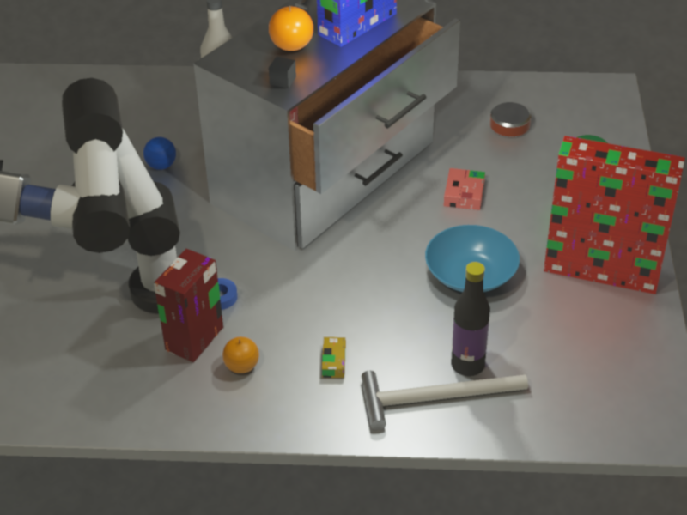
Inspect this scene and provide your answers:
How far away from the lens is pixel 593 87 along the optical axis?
9.134 feet

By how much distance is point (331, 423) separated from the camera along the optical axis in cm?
211.3

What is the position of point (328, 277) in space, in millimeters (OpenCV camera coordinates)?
(-28, 38, 2364)

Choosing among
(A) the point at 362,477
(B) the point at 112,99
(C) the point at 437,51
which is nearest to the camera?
(B) the point at 112,99

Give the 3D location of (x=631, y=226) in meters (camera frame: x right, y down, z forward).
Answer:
(0.508, -0.055, 2.228)

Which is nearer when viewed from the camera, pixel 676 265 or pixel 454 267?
pixel 454 267

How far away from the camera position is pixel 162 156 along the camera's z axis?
255.7 centimetres

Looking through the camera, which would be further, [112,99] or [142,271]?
[142,271]

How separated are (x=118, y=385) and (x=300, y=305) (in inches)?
14.19

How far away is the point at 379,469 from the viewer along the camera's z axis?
10.270 ft

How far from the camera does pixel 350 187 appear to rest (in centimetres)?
245.4

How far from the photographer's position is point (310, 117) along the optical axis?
7.996ft

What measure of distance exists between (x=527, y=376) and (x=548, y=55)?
2435 mm

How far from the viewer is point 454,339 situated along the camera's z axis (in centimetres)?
214.4

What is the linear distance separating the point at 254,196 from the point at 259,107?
0.228 meters

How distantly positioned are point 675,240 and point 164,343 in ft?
6.490

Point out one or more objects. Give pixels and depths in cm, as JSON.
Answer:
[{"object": "block", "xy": [282, 72], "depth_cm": 221.4}]

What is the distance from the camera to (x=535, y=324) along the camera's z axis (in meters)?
2.268
